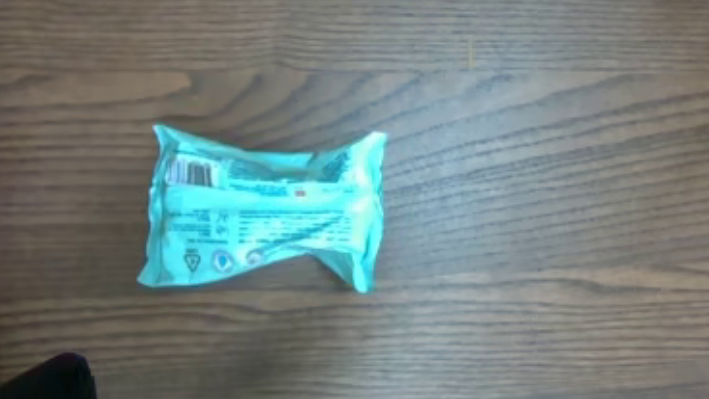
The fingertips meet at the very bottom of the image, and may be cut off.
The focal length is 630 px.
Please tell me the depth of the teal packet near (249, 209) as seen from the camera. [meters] 0.319
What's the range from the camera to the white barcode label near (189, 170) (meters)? 0.321
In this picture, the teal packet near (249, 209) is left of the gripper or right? left
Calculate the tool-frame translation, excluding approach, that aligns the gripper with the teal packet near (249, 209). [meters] left: 0.086 / down: 0.086
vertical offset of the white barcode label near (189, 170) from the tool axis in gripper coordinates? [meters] down: 0.070
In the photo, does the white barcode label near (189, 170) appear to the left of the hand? Yep
